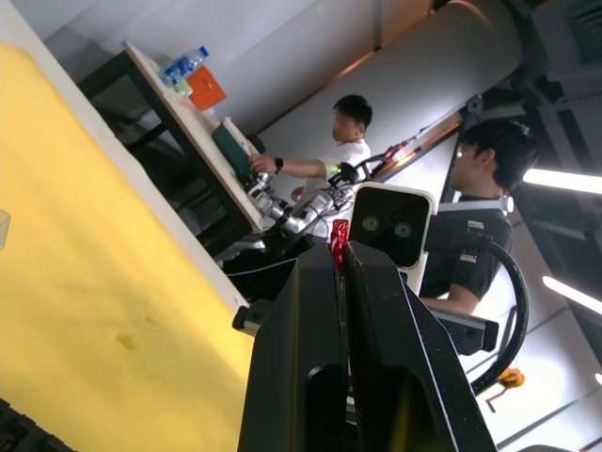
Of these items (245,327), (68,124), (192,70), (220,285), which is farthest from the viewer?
(192,70)

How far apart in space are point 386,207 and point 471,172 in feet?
3.02

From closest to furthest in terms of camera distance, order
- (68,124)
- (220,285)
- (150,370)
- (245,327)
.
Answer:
(245,327), (150,370), (68,124), (220,285)

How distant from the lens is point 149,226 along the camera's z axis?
50.0 cm

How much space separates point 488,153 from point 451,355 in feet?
3.49

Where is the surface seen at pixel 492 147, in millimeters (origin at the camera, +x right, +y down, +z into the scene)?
(514, -208, 986)

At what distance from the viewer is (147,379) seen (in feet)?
0.99

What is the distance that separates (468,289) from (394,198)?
2.603ft

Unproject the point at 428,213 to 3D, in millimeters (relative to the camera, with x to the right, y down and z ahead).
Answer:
(67, -6, 196)

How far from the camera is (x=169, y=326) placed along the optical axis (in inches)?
15.11

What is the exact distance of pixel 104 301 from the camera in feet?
1.03

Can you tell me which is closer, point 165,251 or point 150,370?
point 150,370

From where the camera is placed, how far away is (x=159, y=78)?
1.27 meters

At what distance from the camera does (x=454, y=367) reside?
0.201 ft

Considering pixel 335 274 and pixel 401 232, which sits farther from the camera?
pixel 401 232

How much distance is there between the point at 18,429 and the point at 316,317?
0.581ft

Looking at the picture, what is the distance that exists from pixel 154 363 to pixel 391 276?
308 mm

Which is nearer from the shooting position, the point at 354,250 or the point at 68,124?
the point at 354,250

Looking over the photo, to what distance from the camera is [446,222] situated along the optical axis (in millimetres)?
196

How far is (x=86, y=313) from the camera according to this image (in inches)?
11.20

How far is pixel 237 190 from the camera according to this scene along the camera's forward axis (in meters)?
1.34

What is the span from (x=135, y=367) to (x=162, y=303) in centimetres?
10.7

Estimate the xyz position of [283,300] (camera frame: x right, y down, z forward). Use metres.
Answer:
(-0.004, 0.015, 0.075)
